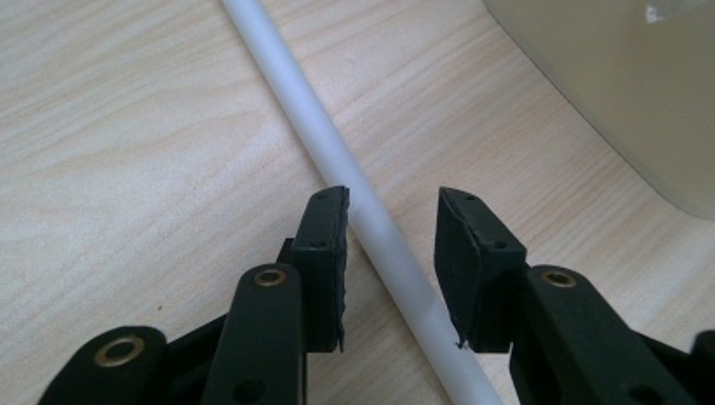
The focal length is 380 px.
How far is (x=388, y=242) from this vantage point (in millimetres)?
118

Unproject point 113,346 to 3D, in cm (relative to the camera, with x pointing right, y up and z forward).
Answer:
(-3.8, -2.3, 5.9)

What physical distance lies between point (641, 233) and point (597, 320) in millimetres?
94

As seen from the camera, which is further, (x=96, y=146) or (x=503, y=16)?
(x=503, y=16)

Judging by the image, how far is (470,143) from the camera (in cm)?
13.6

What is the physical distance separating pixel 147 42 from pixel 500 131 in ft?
0.441

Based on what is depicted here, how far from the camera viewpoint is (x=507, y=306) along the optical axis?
0.076 meters

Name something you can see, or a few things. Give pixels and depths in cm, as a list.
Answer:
- tube [298,91]: 13.3 cm

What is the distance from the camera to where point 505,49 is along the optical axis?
0.499 feet

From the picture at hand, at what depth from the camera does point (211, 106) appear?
13.2 cm

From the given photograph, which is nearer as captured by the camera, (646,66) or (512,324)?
(512,324)

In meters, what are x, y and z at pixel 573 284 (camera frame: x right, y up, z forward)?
(0.040, -0.015, 0.069)

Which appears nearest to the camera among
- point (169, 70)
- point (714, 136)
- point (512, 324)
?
point (512, 324)

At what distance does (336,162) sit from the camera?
0.405 ft

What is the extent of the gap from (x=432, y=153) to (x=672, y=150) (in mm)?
78

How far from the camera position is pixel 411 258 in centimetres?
11.8

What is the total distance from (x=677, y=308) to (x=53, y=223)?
0.201 m

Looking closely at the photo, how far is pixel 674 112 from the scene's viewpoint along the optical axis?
0.114m
